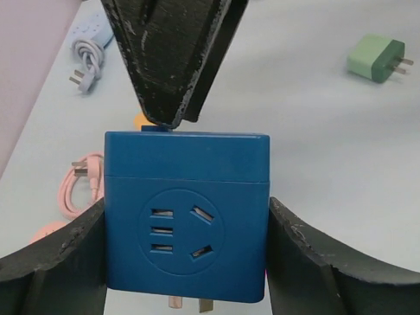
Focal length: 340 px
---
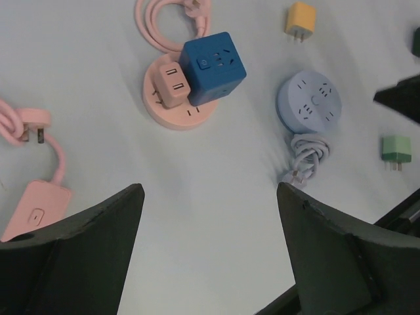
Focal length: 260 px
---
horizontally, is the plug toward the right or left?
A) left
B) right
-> B
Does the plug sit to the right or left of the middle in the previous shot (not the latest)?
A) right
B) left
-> A
